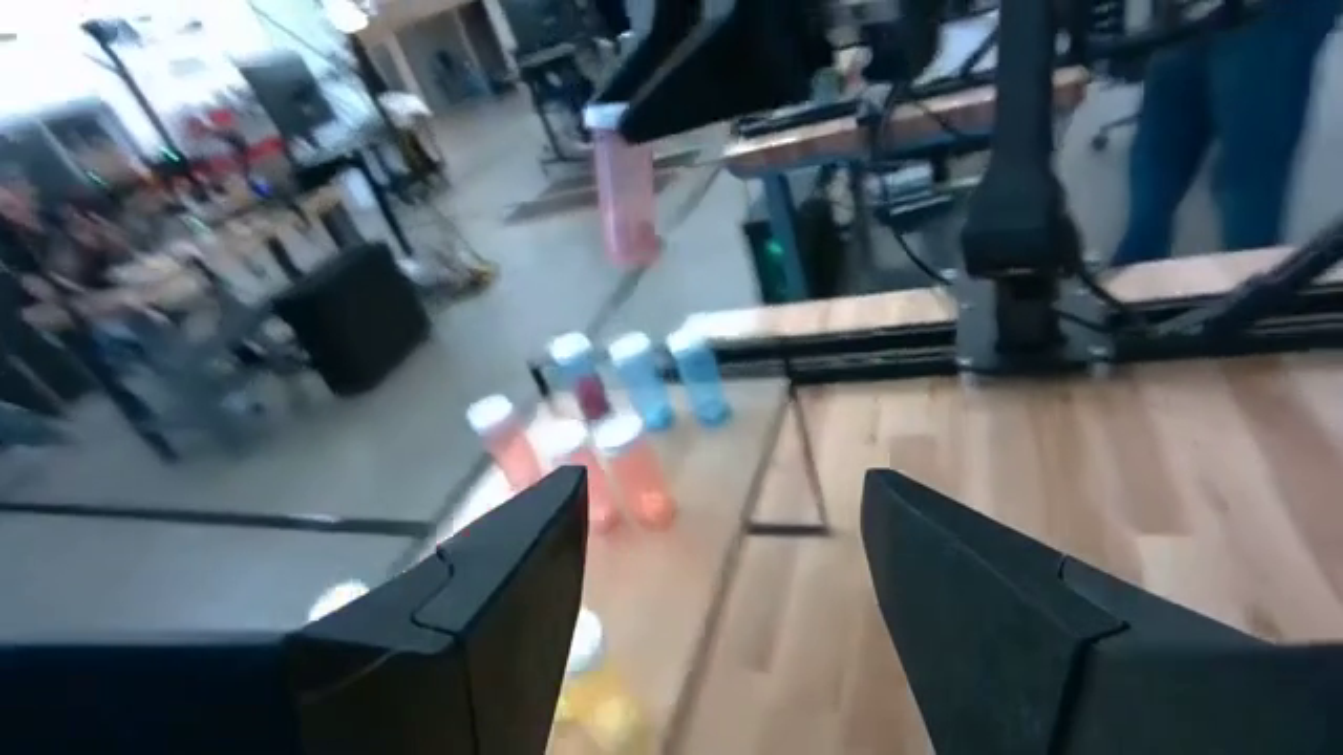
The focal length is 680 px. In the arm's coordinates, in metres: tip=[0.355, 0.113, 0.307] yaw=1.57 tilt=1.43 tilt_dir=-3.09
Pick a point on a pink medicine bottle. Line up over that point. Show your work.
Pink medicine bottle: at (622, 160)
Spot straight below the gripper: below the picture
Gap right in the picture: about -0.025 m
Gap up in the picture: about 0.196 m
Picture right, in the arm's axes = (cos(yaw), sin(yaw)) = (cos(1.57), sin(1.57)) = (0.001, 1.000)
Picture up, in the arm's axes = (-sin(yaw), cos(yaw)) = (-1.000, 0.001)
Move = gap right * picture right + gap up * picture up = -0.025 * (0.001, 1.000) + 0.196 * (-1.000, 0.001) = (-0.196, -0.025) m
Target = tip + move = (0.355, 0.113) + (-0.196, -0.025) = (0.159, 0.088) m
Distance to move = sqrt((-0.196)^2 + (-0.025)^2) = 0.198 m
Lined up to begin with (within 0.02 m)? 0.198 >= 0.02, so no
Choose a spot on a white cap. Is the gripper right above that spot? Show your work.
White cap: at (617, 430)
Spot straight below the gripper: below the picture
Gap right in the picture: about -0.078 m
Gap up in the picture: about 0.213 m
Picture right, in the arm's axes = (cos(yaw), sin(yaw)) = (cos(1.57), sin(1.57)) = (0.001, 1.000)
Picture up, in the arm's axes = (-sin(yaw), cos(yaw)) = (-1.000, 0.001)
Move = gap right * picture right + gap up * picture up = -0.078 * (0.001, 1.000) + 0.213 * (-1.000, 0.001) = (-0.213, -0.078) m
Target = tip + move = (0.355, 0.113) + (-0.213, -0.078) = (0.142, 0.035) m
Distance to move = sqrt((-0.213)^2 + (-0.078)^2) = 0.227 m
Lined up (within 0.02 m)? 0.227 >= 0.02, so no
